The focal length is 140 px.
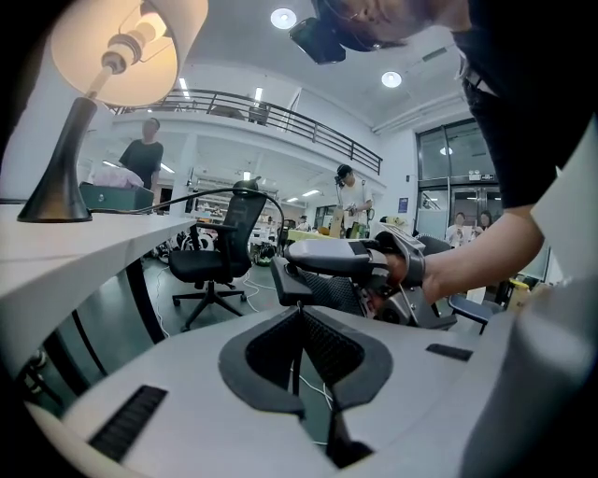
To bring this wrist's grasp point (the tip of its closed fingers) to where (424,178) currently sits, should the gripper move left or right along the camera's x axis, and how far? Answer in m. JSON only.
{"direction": "right", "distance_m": 3.689}

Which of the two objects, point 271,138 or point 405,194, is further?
point 405,194

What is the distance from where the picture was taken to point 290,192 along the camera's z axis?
5217 millimetres

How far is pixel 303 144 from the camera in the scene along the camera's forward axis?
2842 millimetres

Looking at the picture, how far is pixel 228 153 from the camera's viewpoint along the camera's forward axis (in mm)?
3130

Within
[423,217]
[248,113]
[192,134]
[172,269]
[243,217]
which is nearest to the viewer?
[172,269]

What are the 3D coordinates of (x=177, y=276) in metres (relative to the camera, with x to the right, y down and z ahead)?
(-0.715, 0.226, 0.668)

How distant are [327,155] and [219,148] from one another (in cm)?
264.1

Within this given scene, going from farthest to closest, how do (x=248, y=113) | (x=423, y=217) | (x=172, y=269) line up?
(x=423, y=217) → (x=248, y=113) → (x=172, y=269)

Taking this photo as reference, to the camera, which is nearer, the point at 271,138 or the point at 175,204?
the point at 175,204

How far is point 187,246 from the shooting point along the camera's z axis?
5.827ft

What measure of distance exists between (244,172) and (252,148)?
1.524 meters

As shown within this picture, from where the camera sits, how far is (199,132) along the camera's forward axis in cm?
207.1

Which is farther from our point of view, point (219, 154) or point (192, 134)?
point (219, 154)

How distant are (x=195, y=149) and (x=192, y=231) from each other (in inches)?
95.59

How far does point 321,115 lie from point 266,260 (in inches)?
165.97

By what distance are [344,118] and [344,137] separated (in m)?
0.903

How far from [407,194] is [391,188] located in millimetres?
645

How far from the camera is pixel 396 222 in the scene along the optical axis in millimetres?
3463

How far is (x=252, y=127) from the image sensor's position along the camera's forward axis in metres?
2.380

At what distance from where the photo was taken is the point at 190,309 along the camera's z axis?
91.8 centimetres

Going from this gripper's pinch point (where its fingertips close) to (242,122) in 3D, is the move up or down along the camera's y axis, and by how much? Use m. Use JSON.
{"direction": "up", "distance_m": 2.407}

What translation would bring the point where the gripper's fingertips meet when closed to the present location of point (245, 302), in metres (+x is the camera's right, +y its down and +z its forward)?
(-0.514, 0.560, 1.120)

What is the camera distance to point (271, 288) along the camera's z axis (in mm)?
1640

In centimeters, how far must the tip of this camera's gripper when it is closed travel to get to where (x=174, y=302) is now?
137.5

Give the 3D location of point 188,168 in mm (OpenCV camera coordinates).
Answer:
(-2117, -1348, 2149)

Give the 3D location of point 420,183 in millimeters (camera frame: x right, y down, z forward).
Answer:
(3555, -1621, 3250)
